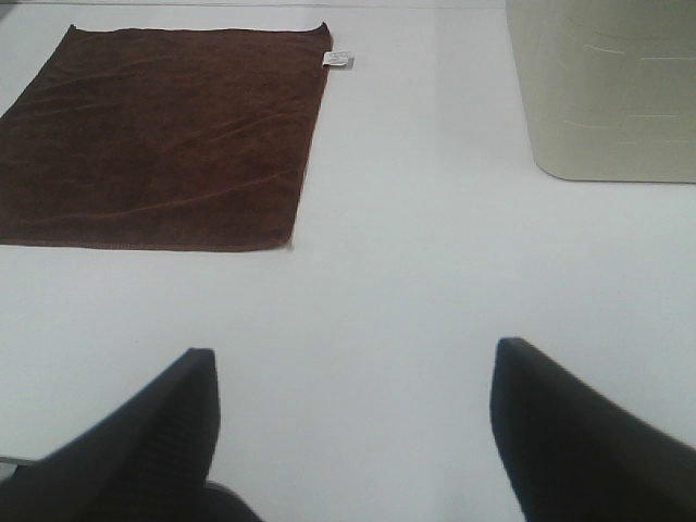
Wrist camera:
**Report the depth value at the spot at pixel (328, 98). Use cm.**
Looks like 55.2 centimeters.

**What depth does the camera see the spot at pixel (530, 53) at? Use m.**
The camera is 0.485 meters from the spot at pixel (530, 53).

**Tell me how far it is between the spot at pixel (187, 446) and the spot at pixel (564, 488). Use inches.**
I get 2.5 inches.

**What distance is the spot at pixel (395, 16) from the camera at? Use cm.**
About 64.4 centimeters from the camera.

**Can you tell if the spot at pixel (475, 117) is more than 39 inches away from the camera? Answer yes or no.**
no

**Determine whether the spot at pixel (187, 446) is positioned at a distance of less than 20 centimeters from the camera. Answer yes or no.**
yes

